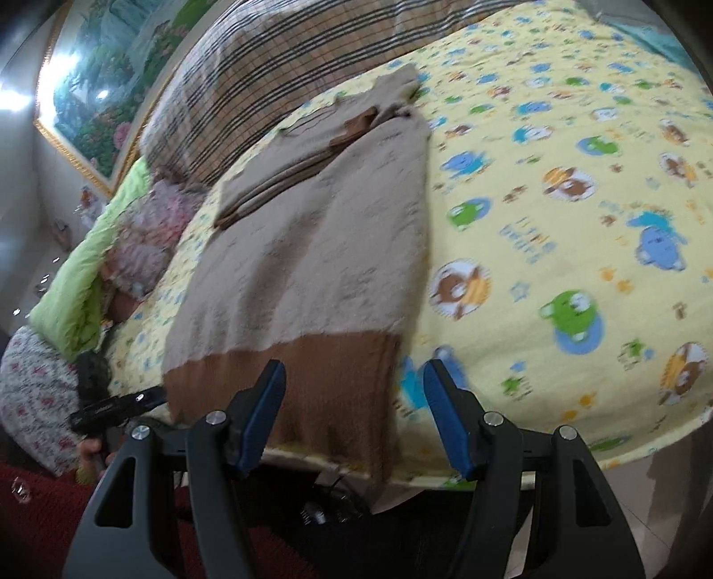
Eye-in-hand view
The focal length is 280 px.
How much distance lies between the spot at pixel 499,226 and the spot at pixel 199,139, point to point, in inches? about 32.8 inches
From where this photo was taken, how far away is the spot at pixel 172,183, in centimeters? about 75.4 centimeters
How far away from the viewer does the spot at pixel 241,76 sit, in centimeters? about 47.0 centimeters
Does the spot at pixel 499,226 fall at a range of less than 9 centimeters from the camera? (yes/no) no
